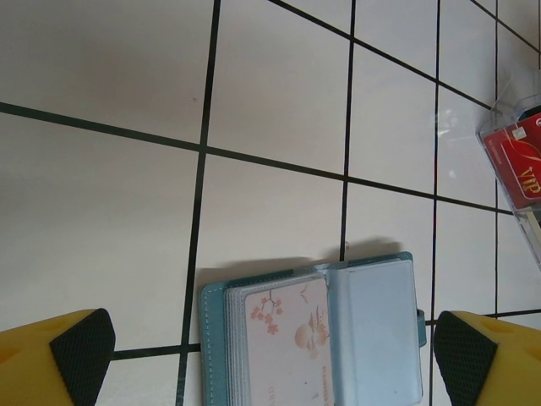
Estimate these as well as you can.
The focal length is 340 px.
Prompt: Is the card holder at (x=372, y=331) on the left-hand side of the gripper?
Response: no

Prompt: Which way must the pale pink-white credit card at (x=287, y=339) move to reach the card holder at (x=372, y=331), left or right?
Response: right

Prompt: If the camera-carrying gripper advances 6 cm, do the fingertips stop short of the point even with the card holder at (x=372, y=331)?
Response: yes

